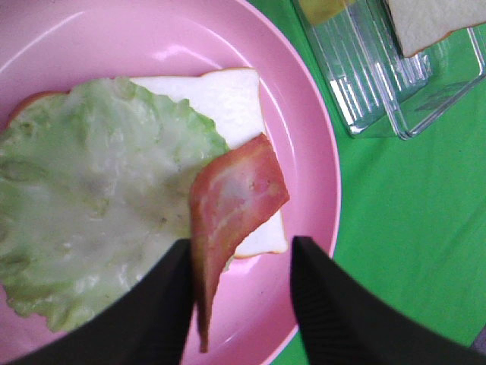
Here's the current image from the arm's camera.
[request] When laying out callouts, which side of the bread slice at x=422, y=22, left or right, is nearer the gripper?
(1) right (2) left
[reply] 2
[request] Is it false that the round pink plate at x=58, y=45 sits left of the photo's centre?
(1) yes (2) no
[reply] 2
